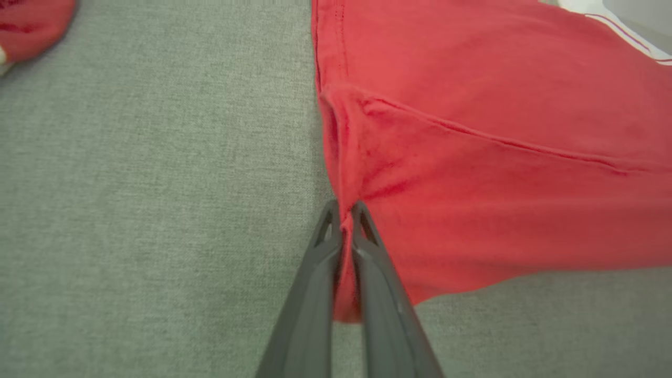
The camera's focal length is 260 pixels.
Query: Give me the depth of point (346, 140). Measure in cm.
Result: The depth is 12.2 cm.
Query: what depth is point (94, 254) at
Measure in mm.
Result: I'd say 97 mm.
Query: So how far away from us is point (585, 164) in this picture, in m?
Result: Its depth is about 0.161 m.
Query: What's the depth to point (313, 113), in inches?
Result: Point (313, 113) sits about 5.3 in away.
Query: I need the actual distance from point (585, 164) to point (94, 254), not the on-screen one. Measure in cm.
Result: ~27.4 cm
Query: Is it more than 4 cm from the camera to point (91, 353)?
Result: yes
